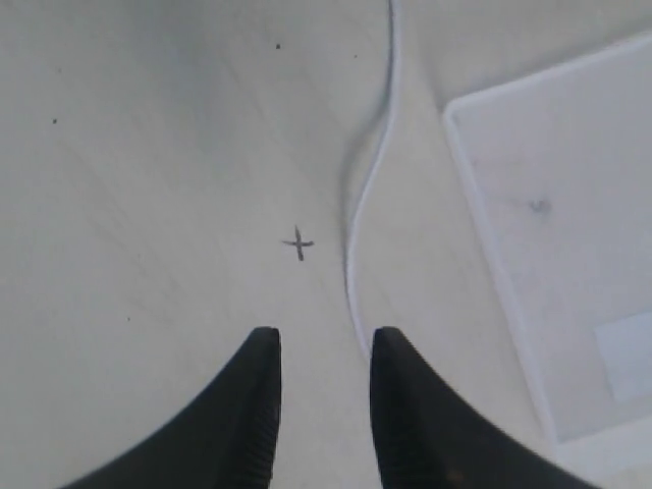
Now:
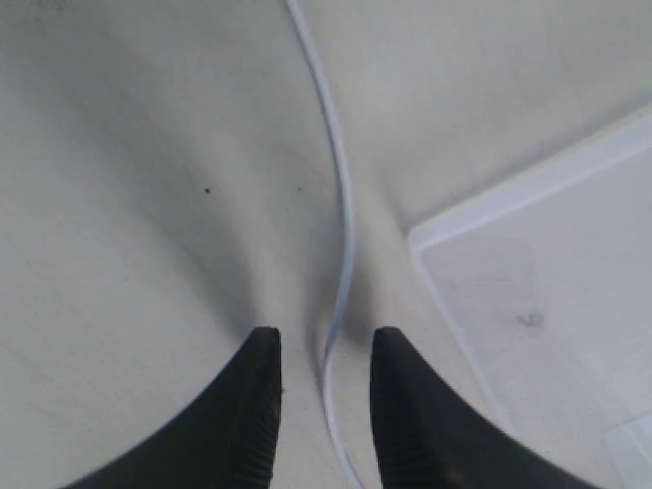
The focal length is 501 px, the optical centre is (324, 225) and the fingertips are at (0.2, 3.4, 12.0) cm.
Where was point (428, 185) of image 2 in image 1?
[466, 68]
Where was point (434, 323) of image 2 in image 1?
[455, 198]
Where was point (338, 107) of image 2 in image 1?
out of view
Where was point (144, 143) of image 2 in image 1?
out of view
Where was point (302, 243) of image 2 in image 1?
[349, 107]
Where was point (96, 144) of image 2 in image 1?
out of view
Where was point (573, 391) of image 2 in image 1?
[570, 282]
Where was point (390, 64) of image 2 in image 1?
out of view
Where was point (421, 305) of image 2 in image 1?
[445, 179]
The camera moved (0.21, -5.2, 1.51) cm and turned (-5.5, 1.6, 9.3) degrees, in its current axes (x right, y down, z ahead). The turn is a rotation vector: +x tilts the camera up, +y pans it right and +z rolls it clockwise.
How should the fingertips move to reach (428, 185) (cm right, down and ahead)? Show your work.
Match in image 1: (466, 68)
Lens distortion: small
With the camera's turn undone = (466, 68) rotated by (5.5, -1.6, -9.3) degrees = (424, -6)
Shift in y = -6 - 185 = -191 px
Pixels from centre = -6 - 225 = -231 px
Depth = (focal length × move down - pixels from centre × move ahead) / shift = (501 × (-5.2) - (-231) × 1.51) / (-191) = (-2605.2 - (-348.81)) / (-191) = -2256.39 / (-191) = 11.8 cm
Right of the camera = (x - centre x) × depth / focal length = (428 - 324) × 11.8 / 501 = 2.4 cm
Down from the camera = (y - centre y) × depth / focal length = (185 - 225) × 11.8 / 501 = -0.9 cm
Offset = (right, down, depth) - fingertips = (2.4, -0.9, 11.8) - (0.2, 3.4, 12.0) = (2.2, -4.3, -0.2) cm
Is that point where the fingertips would close? no
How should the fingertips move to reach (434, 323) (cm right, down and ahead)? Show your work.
Match in image 1: (455, 198)
Lens distortion: small
With the camera's turn undone = (455, 198) rotated by (5.5, -1.6, -9.3) degrees = (432, 130)
Shift in y = 130 - 323 = -193 px
Pixels from centre = 130 - 225 = -95 px
Depth = (focal length × move down - pixels from centre × move ahead) / shift = (501 × (-5.2) - (-95) × 1.51) / (-193) = (-2605.2 - (-143.45)) / (-193) = -2461.75 / (-193) = 12.8 cm
Right of the camera = (x - centre x) × depth / focal length = (434 - 324) × 12.8 / 501 = 2.8 cm
Down from the camera = (y - centre y) × depth / focal length = (323 - 225) × 12.8 / 501 = 2.5 cm
Offset = (right, down, depth) - fingertips = (2.8, 2.5, 12.8) - (0.2, 3.4, 12.0) = (2.6, -0.9, 0.8) cm
Is that point where the fingertips would close? maybe
